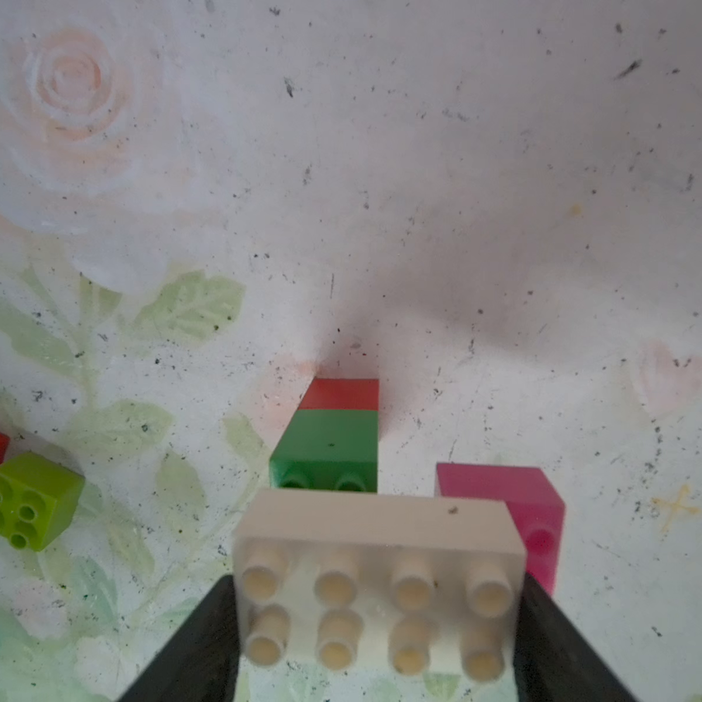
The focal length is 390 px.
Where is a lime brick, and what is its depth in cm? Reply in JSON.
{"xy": [30, 498], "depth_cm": 18.8}
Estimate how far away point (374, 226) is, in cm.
17.2
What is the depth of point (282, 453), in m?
0.119
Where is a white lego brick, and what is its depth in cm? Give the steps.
Position in the image: (377, 581)
Edge pixels: (234, 571), (520, 593)
Size in pixels = √((520 - 234)² + (593 - 571)²) = 287 px
Physical size ≈ 5.9 cm
Distance = focal length · physical size / size in pixels = 390 · 5.9 / 287 = 8.0 cm
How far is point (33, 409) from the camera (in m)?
0.197
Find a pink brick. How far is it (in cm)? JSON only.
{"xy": [533, 525], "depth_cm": 10.8}
